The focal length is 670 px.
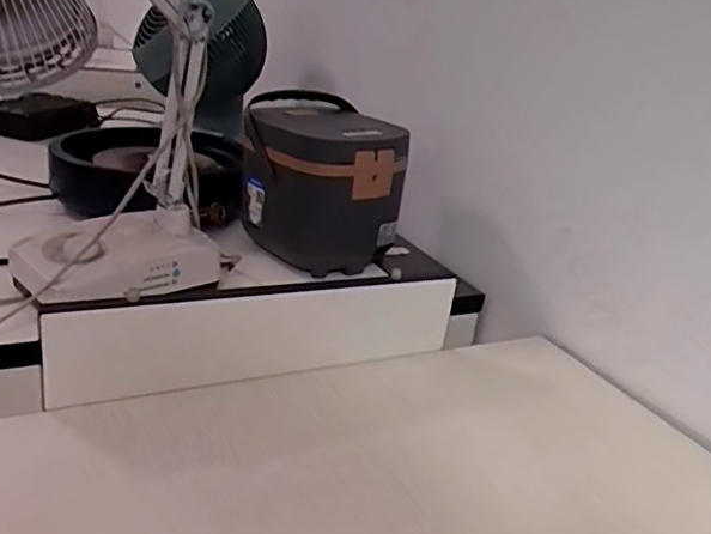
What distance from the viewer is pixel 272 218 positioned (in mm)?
888

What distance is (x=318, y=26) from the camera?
4.696 ft

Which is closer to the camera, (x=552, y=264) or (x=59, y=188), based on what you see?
(x=552, y=264)

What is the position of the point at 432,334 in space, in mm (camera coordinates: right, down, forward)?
(81, 71, 706)

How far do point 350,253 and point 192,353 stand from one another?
328 millimetres

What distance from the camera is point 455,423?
0.625m

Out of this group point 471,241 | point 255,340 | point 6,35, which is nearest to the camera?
point 6,35

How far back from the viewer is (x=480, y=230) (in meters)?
0.934

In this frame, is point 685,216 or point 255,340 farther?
point 685,216

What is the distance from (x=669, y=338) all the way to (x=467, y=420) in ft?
0.800

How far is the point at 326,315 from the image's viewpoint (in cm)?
64.4

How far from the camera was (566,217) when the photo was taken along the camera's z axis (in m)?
0.772

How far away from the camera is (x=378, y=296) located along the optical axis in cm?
66.2

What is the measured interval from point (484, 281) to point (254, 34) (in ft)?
2.314

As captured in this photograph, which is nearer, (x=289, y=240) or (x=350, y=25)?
(x=289, y=240)

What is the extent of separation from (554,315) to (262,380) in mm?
374

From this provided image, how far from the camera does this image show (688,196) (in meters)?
0.706

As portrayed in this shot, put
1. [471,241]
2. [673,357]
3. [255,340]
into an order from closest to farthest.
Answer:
[255,340], [673,357], [471,241]

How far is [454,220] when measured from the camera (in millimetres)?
961

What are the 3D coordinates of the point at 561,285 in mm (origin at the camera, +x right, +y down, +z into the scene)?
(245, 22, 802)

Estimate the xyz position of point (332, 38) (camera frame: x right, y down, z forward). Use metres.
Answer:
(-0.051, -0.499, 1.469)

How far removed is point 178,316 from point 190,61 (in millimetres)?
290

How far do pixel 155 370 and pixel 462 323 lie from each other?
0.435m
